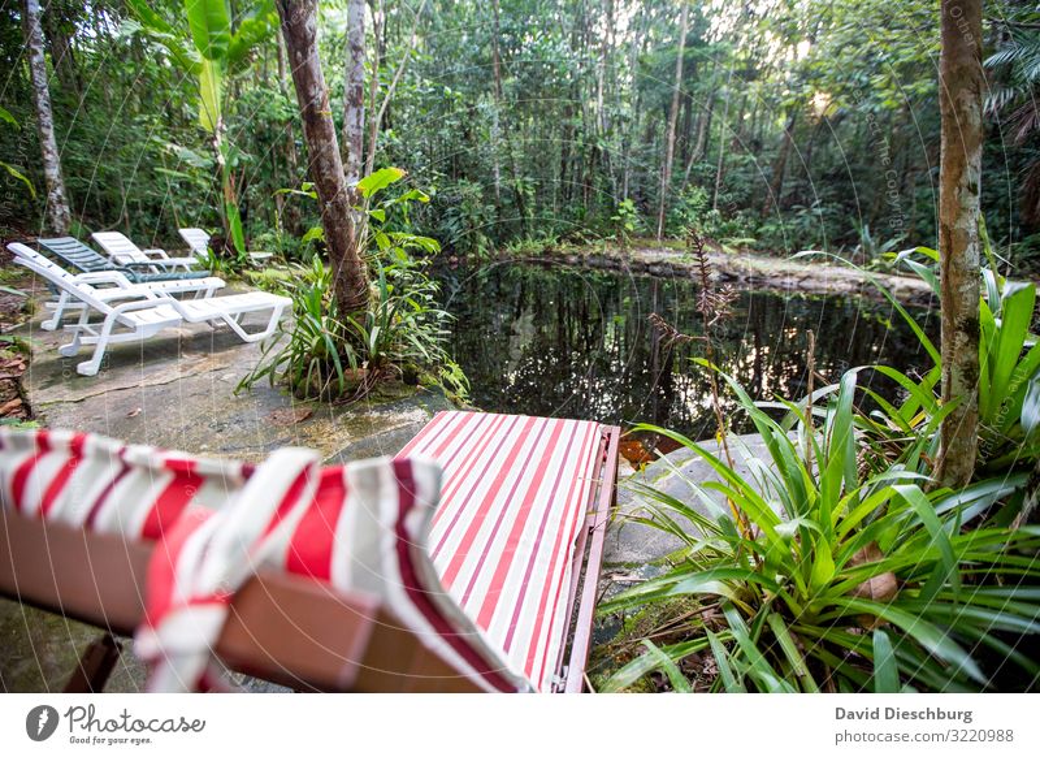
Does the red and white striped cushion at (510, 524) fall at a range of less than 3.1 m from the camera? Answer yes or no. -> yes
is the spot at pixel (794, 129) further away than 2 m from cam
Answer yes or no. -> no
which one closer to camera, the spot at pixel (614, 52) or the spot at pixel (904, 5)? -> spot at pixel (904, 5)
Distance, the spot at pixel (614, 52) to the red and white striped cushion at (510, 524)? Report lengths in m. Roughly is fine. Digits only. -> 1.2
Can you tell how far the spot at pixel (73, 133) is from the camera? Report lengths in m. Roughly is fine. Digits only. -> 0.8
Tell me how far it is between the spot at pixel (794, 129) and the spot at pixel (73, 133). Report lengths in m. Roughly is fine. Digits only. -> 1.4
